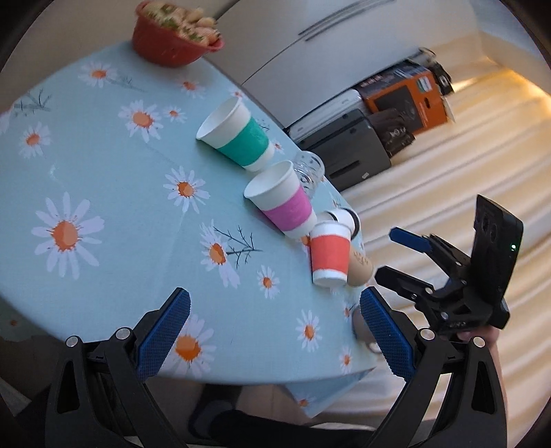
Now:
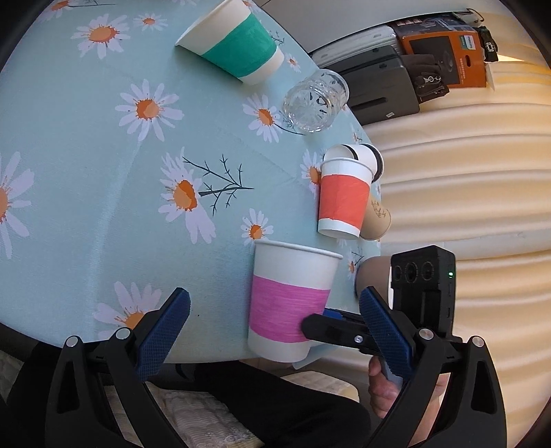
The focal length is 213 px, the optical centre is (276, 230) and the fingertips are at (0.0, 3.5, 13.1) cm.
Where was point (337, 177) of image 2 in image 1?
[323, 237]
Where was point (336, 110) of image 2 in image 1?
[316, 184]
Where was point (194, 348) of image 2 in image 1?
[228, 369]
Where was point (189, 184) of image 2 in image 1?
[219, 246]
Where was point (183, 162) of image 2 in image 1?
[213, 230]
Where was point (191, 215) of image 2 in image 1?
[222, 268]
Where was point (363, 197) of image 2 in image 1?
[345, 250]
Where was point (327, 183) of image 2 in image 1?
[316, 243]
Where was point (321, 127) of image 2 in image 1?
[306, 200]
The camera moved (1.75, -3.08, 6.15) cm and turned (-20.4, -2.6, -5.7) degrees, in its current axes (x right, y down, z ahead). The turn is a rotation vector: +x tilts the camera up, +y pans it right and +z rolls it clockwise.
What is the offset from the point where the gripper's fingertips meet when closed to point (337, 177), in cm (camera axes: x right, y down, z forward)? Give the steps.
In image 1: (323, 237)
Lens distortion: too large to triangulate
Depth by eye: about 24.5 cm
Right of the camera: about 7.4 cm
Down from the camera: about -6.3 cm
From the fingertips = (right, down, depth) - fingertips = (7.4, -6.3, 24.5) - (0.0, 3.5, 13.1) = (7.4, -9.8, 11.4) cm
Between the fingers? no
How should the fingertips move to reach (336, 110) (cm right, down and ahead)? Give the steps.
In image 1: (316, 184)
Lens distortion: too large to triangulate
Depth by eye: about 22.7 cm
Right of the camera: about 7.4 cm
Down from the camera: about -14.8 cm
From the fingertips = (right, down, depth) - fingertips = (7.4, -14.8, 22.7) - (0.0, 3.5, 13.1) = (7.4, -18.3, 9.6) cm
Between the fingers? no
